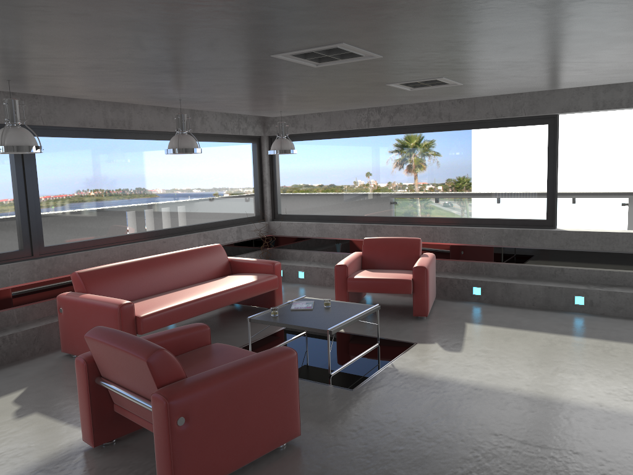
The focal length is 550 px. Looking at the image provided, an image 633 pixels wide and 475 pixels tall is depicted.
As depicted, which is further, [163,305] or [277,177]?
[277,177]

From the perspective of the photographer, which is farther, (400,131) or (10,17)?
(400,131)

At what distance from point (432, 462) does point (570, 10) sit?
108 inches

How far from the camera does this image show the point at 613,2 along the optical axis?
271 cm

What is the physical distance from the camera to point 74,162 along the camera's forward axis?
6656mm

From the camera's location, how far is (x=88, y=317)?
5435 mm

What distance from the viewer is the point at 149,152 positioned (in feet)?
25.0

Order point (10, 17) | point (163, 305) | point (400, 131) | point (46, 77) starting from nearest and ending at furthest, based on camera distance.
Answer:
1. point (10, 17)
2. point (46, 77)
3. point (163, 305)
4. point (400, 131)

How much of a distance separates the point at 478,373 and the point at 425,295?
179 cm

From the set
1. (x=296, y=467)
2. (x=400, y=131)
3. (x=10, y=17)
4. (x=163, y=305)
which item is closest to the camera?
(x=10, y=17)

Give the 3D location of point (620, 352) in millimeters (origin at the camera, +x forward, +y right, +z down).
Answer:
(5338, 2964, 1117)

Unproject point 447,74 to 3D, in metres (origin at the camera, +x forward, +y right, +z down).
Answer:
(4.73, 1.13, -1.41)

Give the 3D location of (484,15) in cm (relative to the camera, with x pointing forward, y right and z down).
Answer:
(287, 88, -116)

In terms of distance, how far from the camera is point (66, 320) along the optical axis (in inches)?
222

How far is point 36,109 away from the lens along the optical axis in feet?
19.9

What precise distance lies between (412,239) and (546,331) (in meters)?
2.14

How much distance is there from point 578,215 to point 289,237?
489 centimetres

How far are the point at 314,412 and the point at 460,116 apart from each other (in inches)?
196

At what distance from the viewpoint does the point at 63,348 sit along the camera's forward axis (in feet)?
18.9

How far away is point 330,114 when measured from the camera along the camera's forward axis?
8758 millimetres

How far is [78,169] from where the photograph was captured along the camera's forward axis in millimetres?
6702

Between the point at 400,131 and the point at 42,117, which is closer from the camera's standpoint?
the point at 42,117

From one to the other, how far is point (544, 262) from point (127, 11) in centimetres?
628
